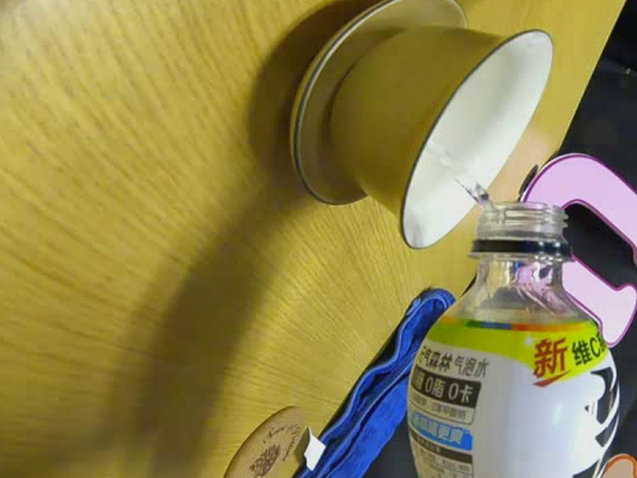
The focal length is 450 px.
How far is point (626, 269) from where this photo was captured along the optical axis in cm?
59.0

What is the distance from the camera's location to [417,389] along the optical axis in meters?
0.097

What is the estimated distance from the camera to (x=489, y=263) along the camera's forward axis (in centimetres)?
10.2

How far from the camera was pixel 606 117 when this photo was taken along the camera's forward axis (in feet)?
2.256

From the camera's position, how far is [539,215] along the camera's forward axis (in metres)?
0.097

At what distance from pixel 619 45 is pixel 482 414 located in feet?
3.083

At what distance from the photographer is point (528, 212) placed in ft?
0.323

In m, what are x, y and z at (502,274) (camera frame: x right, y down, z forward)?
(0.044, 0.009, 0.098)

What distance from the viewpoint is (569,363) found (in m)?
0.079

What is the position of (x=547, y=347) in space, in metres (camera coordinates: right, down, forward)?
(0.048, 0.026, 0.081)

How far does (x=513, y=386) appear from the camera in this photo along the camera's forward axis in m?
0.079

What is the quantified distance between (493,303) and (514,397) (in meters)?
0.026

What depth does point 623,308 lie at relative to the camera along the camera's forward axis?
0.559 m

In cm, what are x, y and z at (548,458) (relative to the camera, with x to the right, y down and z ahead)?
(4.7, 5.4, 7.3)
